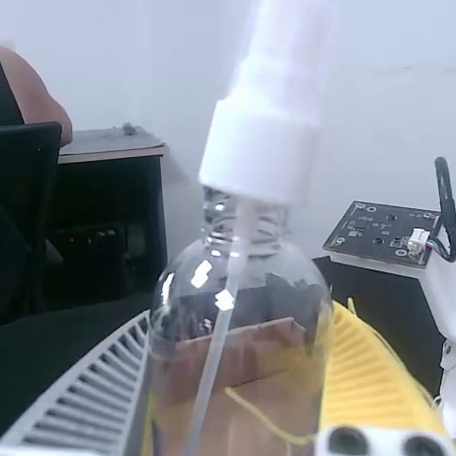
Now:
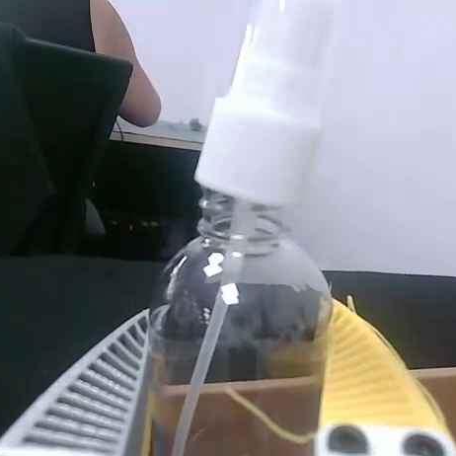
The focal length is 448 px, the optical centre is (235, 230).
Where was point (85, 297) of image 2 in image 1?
[59, 337]
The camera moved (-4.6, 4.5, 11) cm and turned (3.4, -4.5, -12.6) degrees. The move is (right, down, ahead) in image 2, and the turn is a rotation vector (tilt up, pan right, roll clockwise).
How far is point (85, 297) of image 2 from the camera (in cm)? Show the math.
In image 1: (59, 337)
Lens distortion: small
Without the rotation = (59, 337) rotated by (-3.4, 4.5, 12.6) degrees = (75, 325)
Shift in y = 325 - 297 = 28 px
Pixels from centre = 325 - 230 = 95 px
Depth = (focal length × move down - pixels from centre × move ahead) / shift = (448 × 4.5 - 95 × 11) / 28 = (2016 - 1045) / 28 = 971 / 28 = 34.7 cm
